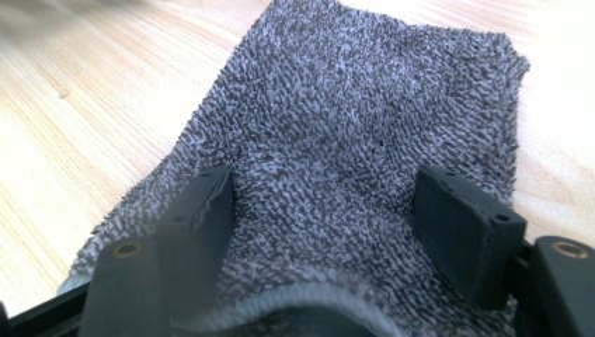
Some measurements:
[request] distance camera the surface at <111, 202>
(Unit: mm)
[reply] Roughly 122 millimetres.
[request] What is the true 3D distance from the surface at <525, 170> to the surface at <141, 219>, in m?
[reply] Looks like 0.133 metres.
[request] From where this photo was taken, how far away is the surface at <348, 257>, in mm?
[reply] Depth: 84 millimetres.
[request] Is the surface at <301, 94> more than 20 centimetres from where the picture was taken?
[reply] no
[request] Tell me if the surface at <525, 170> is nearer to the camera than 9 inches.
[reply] yes
